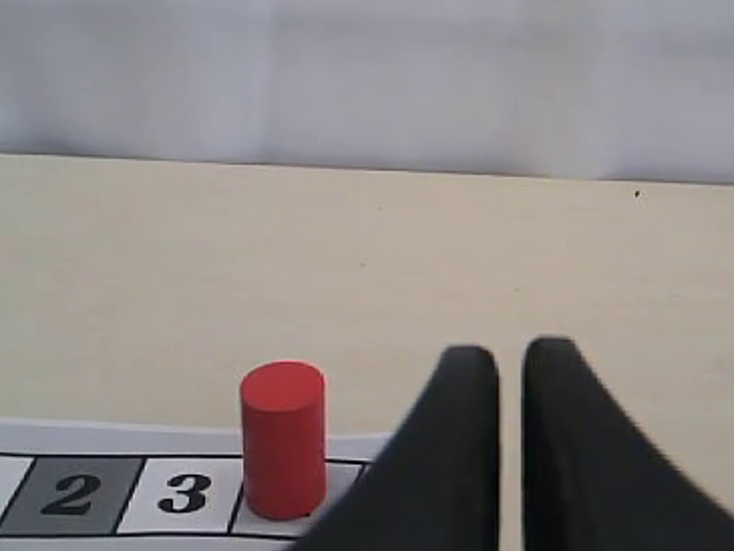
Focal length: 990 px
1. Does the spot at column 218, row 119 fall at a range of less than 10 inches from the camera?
No.
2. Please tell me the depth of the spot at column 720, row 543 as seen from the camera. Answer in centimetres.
7.1 centimetres.
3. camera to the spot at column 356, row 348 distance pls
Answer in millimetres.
531 millimetres.
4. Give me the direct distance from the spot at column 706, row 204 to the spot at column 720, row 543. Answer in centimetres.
65.3 centimetres.
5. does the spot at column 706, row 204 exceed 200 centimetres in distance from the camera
No.
